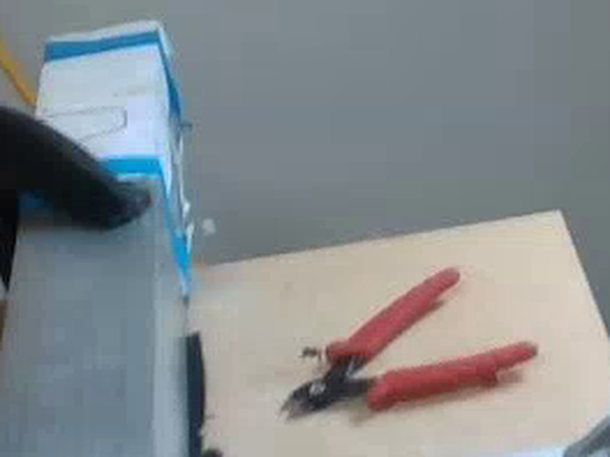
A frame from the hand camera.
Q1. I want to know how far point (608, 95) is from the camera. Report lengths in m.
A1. Approx. 1.336m.

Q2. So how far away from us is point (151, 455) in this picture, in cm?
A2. Approx. 60.5cm.

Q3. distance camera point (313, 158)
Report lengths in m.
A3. Approx. 1.362m.

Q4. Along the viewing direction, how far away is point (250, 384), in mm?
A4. Approx. 766mm.

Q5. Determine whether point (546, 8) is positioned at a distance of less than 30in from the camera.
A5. No.

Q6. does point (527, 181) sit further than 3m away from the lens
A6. No.

